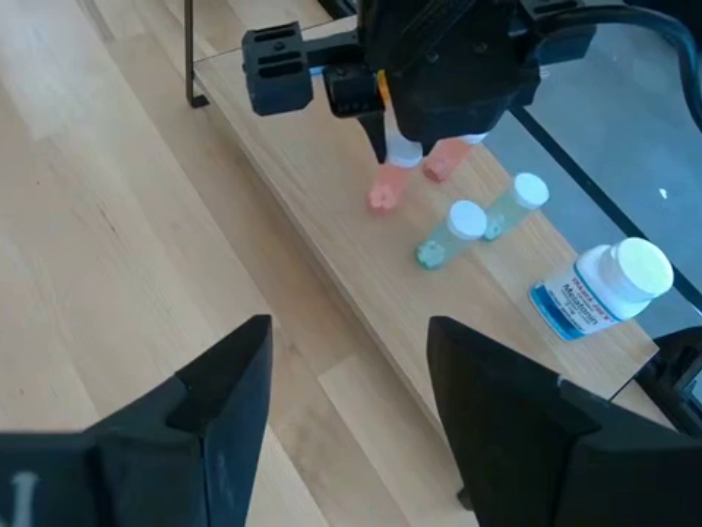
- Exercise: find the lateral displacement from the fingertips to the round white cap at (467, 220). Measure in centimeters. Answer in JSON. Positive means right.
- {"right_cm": 9.4}
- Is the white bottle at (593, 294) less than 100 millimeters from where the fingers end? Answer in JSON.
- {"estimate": false}
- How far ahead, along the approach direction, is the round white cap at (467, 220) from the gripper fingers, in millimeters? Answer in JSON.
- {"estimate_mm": 203}
